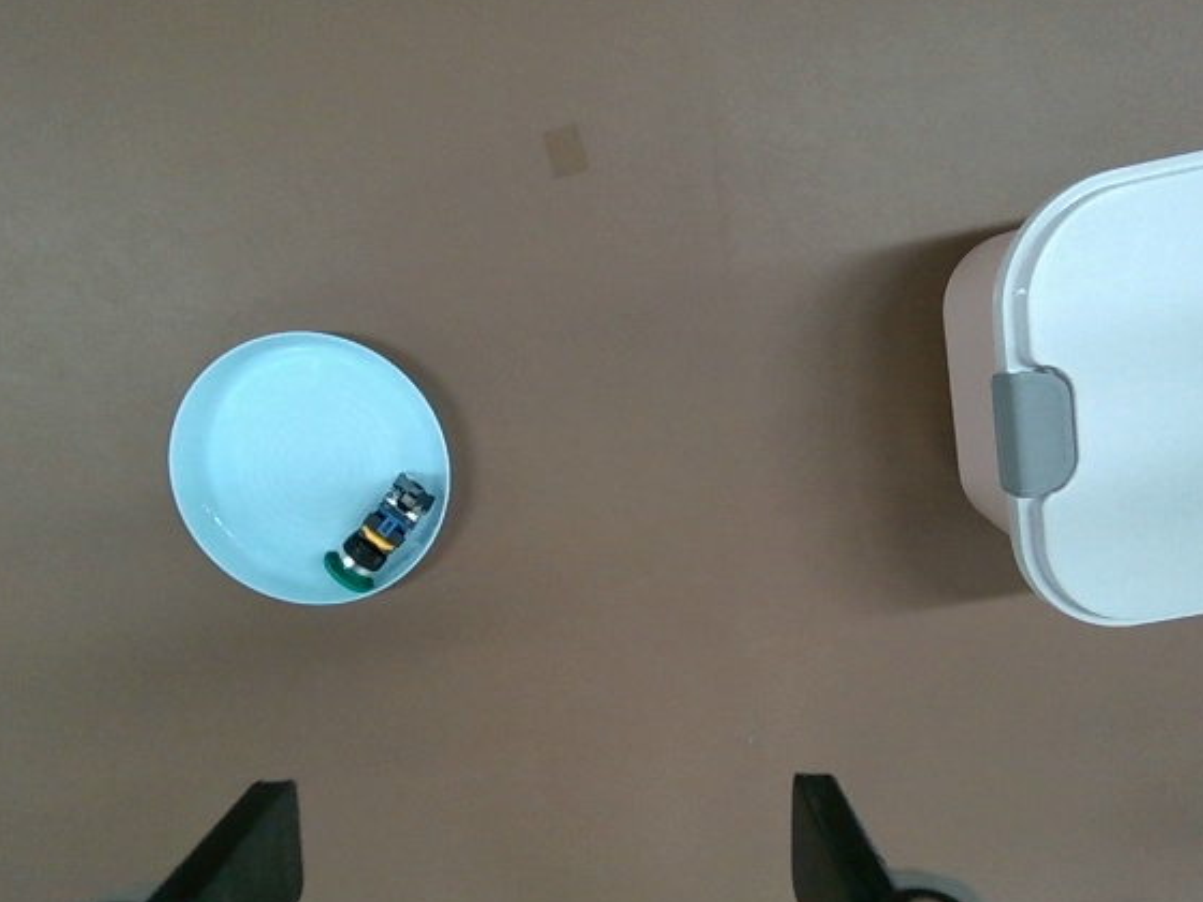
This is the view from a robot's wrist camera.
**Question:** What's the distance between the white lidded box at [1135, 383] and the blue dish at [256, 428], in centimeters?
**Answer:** Best guess: 52.0 centimeters.

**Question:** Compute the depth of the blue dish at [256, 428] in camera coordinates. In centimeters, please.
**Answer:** The depth is 55.9 centimeters.

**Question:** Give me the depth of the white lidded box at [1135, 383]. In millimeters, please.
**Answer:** Depth: 412 millimeters.

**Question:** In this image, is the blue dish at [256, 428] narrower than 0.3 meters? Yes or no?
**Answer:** Yes

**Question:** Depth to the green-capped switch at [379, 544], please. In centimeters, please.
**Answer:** About 54.2 centimeters.

